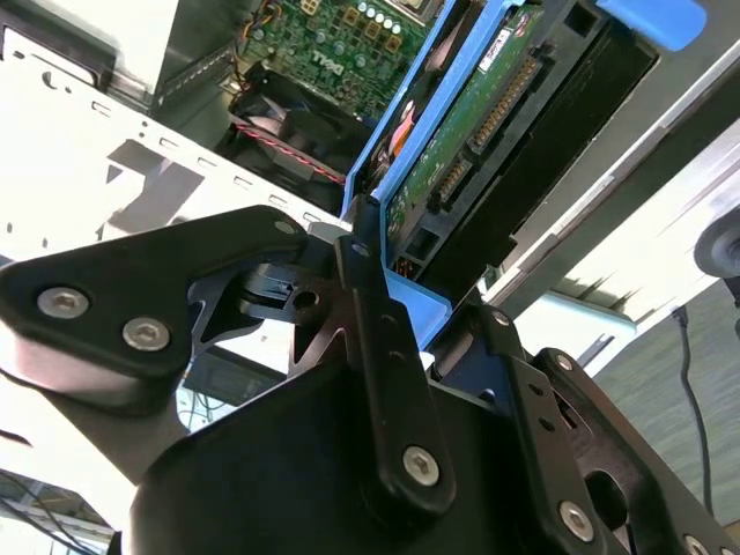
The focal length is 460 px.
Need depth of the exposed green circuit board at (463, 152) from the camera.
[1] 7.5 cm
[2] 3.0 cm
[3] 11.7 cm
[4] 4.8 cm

3

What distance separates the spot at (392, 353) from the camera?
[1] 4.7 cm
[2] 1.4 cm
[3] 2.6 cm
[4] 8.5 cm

4

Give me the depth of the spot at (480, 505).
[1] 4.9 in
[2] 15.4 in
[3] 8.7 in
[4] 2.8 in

4

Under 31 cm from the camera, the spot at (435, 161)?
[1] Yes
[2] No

1

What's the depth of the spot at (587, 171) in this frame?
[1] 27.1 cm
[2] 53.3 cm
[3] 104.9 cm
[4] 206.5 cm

1

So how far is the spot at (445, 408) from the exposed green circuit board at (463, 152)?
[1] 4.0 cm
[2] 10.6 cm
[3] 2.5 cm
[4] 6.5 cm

4

